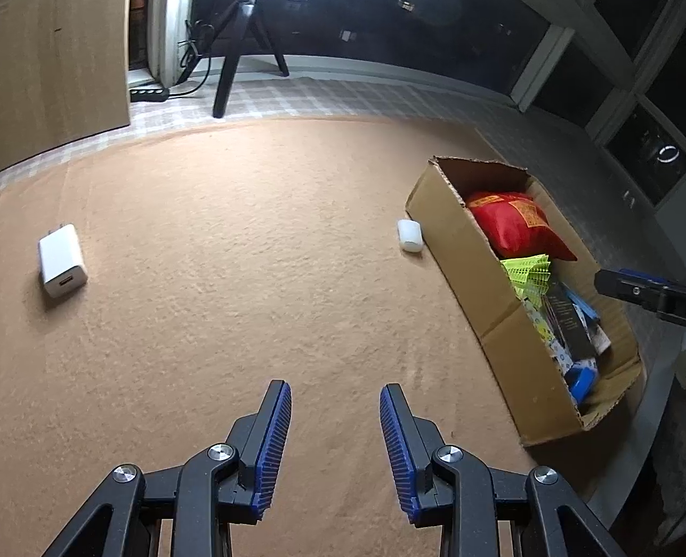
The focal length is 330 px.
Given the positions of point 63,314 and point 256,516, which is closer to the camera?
point 256,516

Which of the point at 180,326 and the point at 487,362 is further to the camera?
the point at 487,362

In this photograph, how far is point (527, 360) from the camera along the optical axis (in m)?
0.223

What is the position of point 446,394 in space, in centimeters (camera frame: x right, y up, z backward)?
(8.3, -9.0, -23.9)

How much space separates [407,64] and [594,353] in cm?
68.8

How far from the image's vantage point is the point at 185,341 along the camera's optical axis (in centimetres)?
21.0

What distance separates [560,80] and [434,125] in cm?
78.2

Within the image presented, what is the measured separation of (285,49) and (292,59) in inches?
0.99

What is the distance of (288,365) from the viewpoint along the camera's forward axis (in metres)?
0.221

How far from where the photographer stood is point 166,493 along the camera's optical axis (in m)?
0.057

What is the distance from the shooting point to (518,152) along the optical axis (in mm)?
587

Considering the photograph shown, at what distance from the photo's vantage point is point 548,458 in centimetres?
22.5

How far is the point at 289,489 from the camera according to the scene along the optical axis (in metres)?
0.173

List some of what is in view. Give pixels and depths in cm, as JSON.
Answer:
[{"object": "small rounded case", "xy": [409, 235], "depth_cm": 31.0}, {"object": "tripod", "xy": [232, 64], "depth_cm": 35.6}, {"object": "charger block", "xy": [63, 262], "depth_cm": 18.6}]

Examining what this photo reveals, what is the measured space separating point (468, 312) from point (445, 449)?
0.238 m

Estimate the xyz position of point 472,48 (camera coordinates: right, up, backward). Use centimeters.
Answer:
(33.0, 59.1, -63.6)

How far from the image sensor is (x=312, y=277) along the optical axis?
0.879ft

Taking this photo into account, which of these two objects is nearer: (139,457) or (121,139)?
(139,457)
